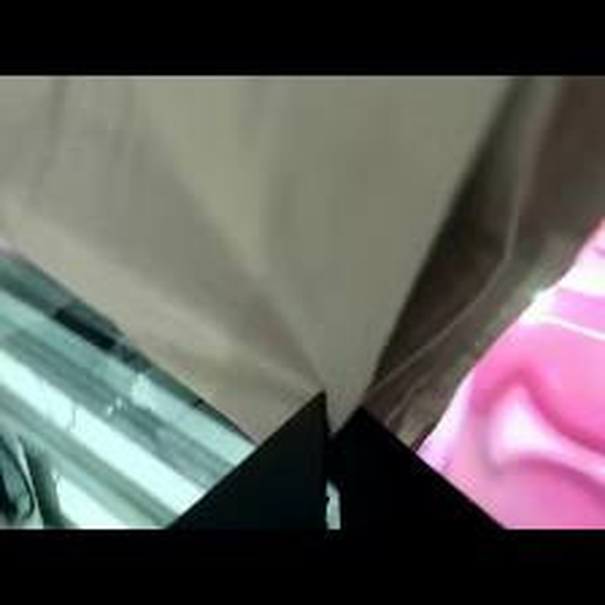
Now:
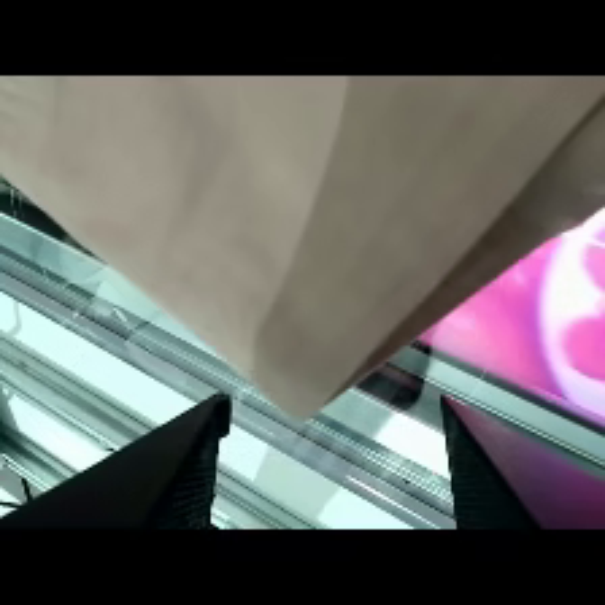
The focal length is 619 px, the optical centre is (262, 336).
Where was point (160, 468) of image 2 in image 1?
on the gripper
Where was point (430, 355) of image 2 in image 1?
moved
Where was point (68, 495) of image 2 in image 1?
on the gripper
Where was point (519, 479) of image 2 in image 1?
on the gripper
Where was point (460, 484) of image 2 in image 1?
on the gripper
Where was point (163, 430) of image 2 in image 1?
on the gripper
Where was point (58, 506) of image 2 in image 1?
on the gripper
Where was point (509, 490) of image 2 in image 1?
on the gripper
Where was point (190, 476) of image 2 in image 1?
on the gripper
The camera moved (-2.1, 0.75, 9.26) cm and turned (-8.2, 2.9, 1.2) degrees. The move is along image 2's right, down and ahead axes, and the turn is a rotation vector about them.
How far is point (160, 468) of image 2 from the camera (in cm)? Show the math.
In image 1: it moves with the camera, so can't triangulate
Depth ≈ 12.0 cm
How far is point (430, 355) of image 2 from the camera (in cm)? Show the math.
In image 1: it moved, so can't triangulate
Depth ≈ 20.6 cm
